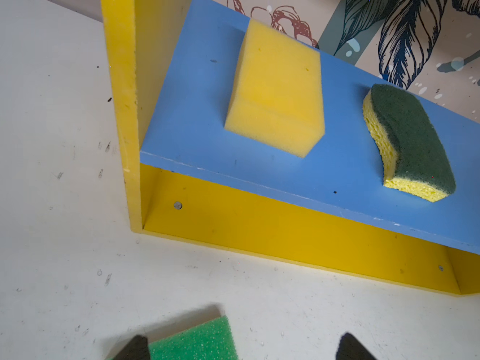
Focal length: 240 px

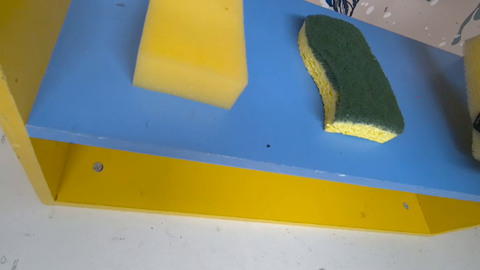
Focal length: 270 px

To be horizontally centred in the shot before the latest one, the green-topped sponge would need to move left.
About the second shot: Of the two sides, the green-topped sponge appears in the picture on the right.
